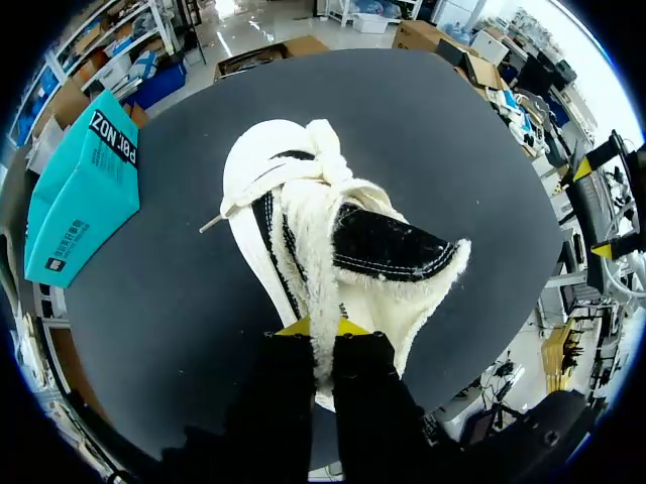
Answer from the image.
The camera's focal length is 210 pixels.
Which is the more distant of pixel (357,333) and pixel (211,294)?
Pixel (211,294) is farther.
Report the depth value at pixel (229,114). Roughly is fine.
Maybe 29 cm.
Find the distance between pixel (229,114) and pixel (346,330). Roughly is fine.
I get 36 cm.
